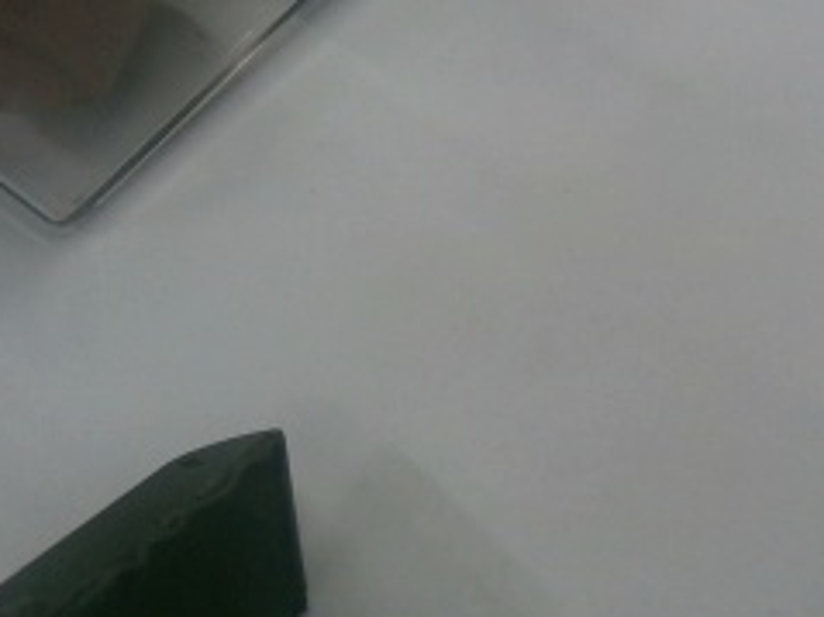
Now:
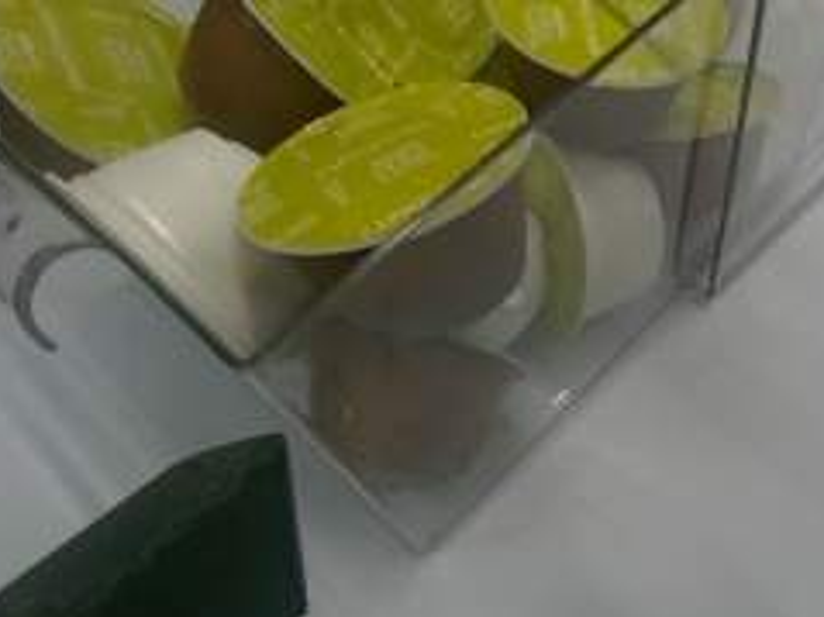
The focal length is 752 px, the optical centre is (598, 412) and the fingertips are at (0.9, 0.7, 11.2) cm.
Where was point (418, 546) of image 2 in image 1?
[51, 216]
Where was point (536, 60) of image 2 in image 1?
out of view
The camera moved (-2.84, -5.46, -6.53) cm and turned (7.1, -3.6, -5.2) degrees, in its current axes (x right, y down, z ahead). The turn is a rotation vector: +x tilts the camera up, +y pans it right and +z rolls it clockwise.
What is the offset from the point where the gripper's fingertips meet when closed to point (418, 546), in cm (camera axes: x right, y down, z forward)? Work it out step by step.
In image 1: (51, 216)
Lens distortion: small
Corrected for the turn = (51, 216) rotated by (-7.1, 3.6, 5.2) degrees = (148, 276)
Disparity in x = 148 − 418 = -270 px
Pixels from centre = 148 − 598 = -450 px
Depth = (focal length × move right − pixels from centre × move ahead) ÷ disparity = (752 × (-2.84) − (-450) × (-6.53)) ÷ (-270) = (-2135.68 − 2938.5) ÷ (-270) = -5074.18 ÷ (-270) = 18.8 cm
Right of the camera = (x − centre x) × depth ÷ focal length = (418 − 598) × 18.8 ÷ 752 = -4.5 cm
Down from the camera = (y − centre y) × depth ÷ focal length = (546 − 412) × 18.8 ÷ 752 = 3.4 cm
From the fingertips = (right, down, depth) − fingertips = (-4.5, 3.4, 18.8) − (0.9, 0.7, 11.2) = (-5.4, 2.7, 7.6) cm
Would closing now pinch that exact spot? no
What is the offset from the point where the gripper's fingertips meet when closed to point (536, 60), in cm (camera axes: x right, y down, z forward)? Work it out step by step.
In image 1: out of view, so can't triangulate
Estimated depth ≈ 15.1 cm
Right of the camera = (x − centre x) × depth ÷ focal length = (536 − 598) × 15.1 ÷ 752 = -1.2 cm
Down from the camera = (y − centre y) × depth ÷ focal length = (60 − 412) × 15.1 ÷ 752 = -7.1 cm
From the fingertips = (right, down, depth) − fingertips = (-1.2, -7.1, 15.1) − (0.9, 0.7, 11.2) = (-2.1, -7.8, 3.9) cm
Would closing now pinch that exact spot? no
